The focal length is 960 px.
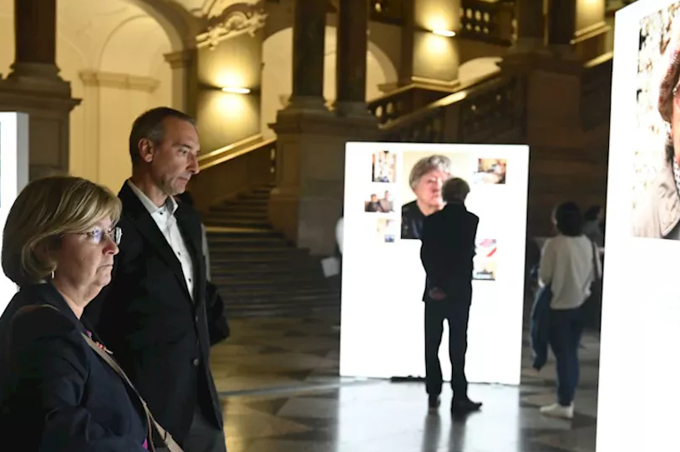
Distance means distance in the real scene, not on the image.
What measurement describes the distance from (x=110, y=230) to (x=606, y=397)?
1249 millimetres

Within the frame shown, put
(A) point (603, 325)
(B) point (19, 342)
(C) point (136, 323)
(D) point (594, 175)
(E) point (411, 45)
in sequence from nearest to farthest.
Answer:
(B) point (19, 342) → (A) point (603, 325) → (C) point (136, 323) → (D) point (594, 175) → (E) point (411, 45)

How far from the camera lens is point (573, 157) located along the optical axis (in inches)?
662

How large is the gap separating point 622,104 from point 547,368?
7.34 m

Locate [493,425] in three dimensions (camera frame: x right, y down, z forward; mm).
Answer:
(1081, 1408, 6727)

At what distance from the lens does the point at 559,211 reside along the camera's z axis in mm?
7360

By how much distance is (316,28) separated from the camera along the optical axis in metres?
16.6

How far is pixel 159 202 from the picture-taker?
3.05 m

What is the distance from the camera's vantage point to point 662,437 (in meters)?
2.07

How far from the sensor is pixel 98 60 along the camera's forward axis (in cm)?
2412

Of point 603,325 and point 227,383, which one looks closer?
point 603,325

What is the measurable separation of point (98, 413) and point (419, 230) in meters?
6.55

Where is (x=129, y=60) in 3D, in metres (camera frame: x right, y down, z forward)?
(-5.34, -4.18, 24.69)

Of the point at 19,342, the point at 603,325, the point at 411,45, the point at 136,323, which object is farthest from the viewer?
the point at 411,45

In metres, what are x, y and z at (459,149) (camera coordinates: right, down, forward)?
(1.00, -0.64, 8.15)

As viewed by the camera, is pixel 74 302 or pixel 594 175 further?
pixel 594 175

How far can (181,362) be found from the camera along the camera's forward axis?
2982mm

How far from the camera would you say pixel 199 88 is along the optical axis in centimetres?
2060

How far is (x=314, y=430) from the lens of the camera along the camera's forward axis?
6496mm

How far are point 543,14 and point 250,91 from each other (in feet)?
21.9

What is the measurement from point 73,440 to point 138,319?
113 cm

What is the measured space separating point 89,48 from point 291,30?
4975 millimetres

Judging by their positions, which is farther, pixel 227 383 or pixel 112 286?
pixel 227 383
